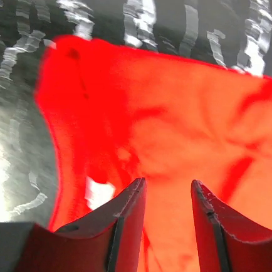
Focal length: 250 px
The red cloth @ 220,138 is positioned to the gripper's right.
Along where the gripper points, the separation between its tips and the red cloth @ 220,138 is 0.103m.
